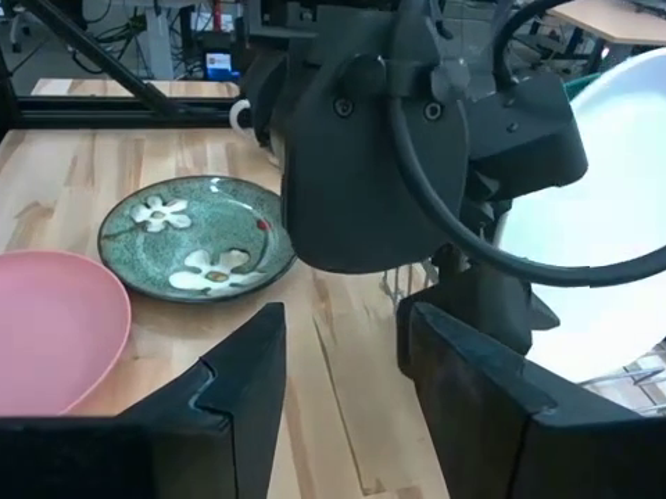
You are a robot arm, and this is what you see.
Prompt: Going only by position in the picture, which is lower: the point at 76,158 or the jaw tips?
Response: the jaw tips

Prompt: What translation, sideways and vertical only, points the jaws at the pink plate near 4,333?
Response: 28.0 cm left / 14.6 cm down

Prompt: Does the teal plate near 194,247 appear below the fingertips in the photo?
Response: no

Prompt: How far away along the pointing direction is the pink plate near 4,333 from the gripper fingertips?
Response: 23.5 cm

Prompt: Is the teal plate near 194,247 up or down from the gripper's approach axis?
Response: down

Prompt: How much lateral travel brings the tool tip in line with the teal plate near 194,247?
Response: 14.7 cm left

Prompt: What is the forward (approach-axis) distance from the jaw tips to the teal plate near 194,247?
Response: 35.9 cm

